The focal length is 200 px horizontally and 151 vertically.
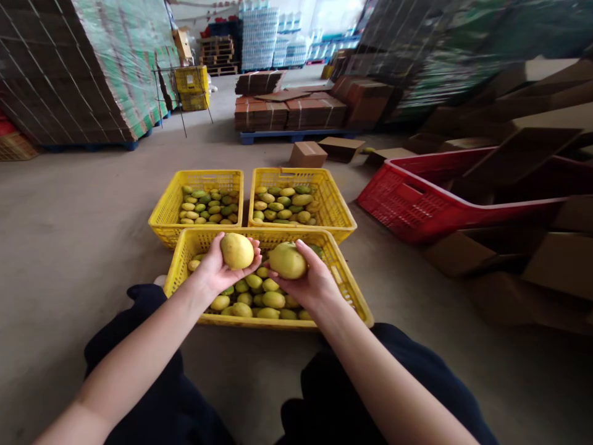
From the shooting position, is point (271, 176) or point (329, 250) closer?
point (329, 250)

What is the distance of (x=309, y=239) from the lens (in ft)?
2.60

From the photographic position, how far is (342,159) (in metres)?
1.70

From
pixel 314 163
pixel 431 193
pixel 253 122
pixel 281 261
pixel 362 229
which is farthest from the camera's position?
pixel 253 122

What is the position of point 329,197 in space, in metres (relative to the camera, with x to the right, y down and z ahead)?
(0.125, -0.147, 0.991)

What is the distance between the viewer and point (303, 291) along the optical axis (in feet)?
1.05

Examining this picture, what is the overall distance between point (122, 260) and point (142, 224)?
283 mm

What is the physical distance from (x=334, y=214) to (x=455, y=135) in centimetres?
130.5

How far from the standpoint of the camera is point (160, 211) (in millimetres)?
666

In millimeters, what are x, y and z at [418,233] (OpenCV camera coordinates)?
(487, 63, 1192)

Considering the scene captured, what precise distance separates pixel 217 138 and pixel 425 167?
4.986ft

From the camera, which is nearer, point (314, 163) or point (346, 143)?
point (314, 163)

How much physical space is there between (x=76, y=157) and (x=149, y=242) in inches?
69.06

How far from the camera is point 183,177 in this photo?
0.89 meters

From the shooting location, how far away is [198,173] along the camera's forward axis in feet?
2.93

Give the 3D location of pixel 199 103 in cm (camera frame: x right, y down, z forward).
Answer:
(-123.4, -218.2, 235.5)

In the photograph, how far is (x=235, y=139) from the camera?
68.55 inches

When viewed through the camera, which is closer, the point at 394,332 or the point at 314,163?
the point at 394,332

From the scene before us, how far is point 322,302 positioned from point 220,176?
897mm

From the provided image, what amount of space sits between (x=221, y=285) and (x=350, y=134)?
218.7cm

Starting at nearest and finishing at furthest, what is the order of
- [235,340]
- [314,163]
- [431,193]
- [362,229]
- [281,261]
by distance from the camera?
1. [281,261]
2. [235,340]
3. [431,193]
4. [362,229]
5. [314,163]

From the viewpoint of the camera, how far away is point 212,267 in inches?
10.37

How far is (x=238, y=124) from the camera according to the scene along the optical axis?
156.7cm
